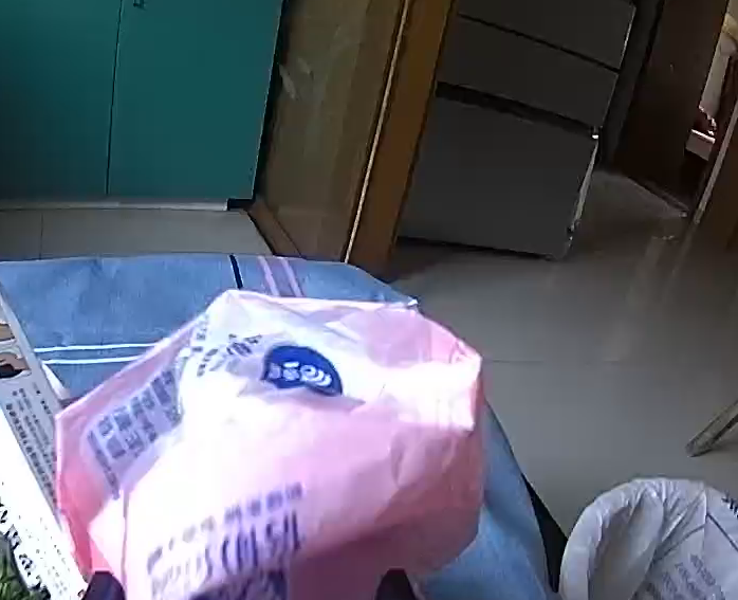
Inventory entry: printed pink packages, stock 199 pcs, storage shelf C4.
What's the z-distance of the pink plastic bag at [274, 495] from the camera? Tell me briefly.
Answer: 0.10 m, roughly.
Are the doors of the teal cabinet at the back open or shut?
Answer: The teal cabinet's doors are shut.
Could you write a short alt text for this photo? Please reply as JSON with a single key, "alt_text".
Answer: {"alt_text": "A pink and white printed package above a blue striped cloth, in a room with a shiny tiled floor."}
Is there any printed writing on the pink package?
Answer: Yes, there is.
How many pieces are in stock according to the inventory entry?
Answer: The entry lists 199 pcs in stock.
